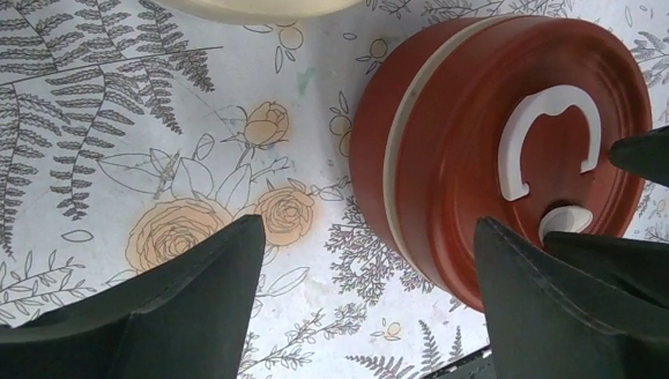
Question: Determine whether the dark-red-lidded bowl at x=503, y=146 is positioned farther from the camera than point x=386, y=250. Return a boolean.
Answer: false

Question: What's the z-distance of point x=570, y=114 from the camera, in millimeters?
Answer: Approximately 172 mm.

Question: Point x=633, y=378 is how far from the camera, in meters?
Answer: Estimated at 0.057 m.

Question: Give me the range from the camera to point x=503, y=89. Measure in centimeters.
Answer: It's 16.1 cm away.

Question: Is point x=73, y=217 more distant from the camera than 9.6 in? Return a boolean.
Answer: false

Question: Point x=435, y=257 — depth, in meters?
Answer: It's 0.168 m away.

